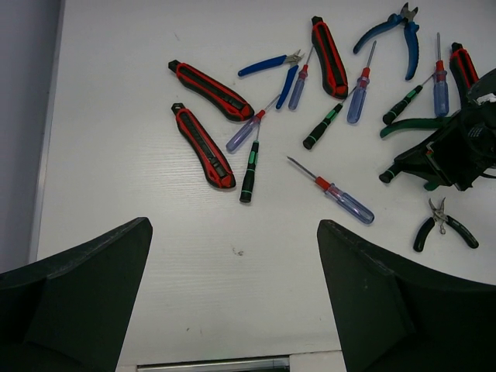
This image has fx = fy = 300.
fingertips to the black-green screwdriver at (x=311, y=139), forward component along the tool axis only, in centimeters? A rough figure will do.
27 centimeters
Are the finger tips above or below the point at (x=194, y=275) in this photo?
above
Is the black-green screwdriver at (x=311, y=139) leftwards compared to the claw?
no
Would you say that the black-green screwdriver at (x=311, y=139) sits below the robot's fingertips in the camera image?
no
